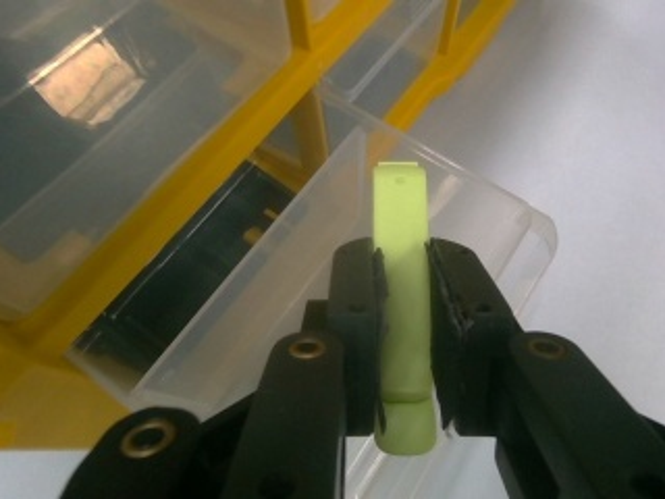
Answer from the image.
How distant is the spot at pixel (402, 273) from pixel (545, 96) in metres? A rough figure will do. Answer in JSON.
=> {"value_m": 0.26}
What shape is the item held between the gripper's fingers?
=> It is long and narrow, like a slim bar.
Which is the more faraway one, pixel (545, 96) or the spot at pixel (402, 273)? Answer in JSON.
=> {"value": "pixel (545, 96)"}
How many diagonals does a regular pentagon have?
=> Five.
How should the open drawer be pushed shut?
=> Gently and straight in, from its front.
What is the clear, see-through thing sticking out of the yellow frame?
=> It is a clear plastic drawer that has been pulled open.
